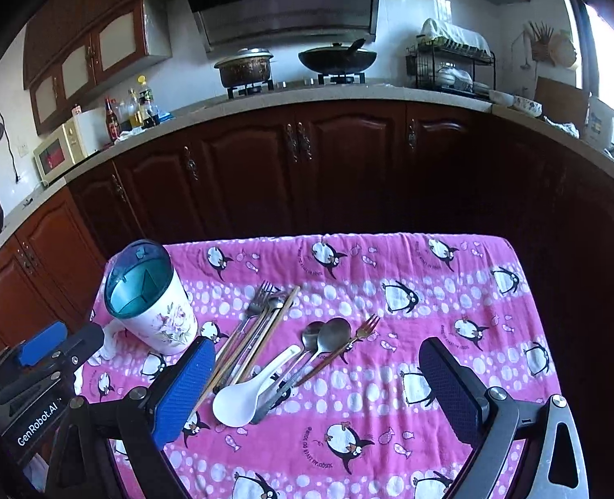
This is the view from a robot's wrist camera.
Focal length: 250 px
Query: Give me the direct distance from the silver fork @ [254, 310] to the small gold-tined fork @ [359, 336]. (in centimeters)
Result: Close to 16 centimeters.
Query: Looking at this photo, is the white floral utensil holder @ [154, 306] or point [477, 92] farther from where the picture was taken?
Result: It would be point [477, 92].
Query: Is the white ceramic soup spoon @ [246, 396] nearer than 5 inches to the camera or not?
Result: No.
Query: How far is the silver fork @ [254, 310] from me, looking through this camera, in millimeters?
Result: I'd estimate 376 millimeters.
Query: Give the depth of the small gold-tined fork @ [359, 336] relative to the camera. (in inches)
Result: The camera is 13 inches from the small gold-tined fork @ [359, 336].
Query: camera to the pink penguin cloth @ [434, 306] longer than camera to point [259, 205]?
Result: No.
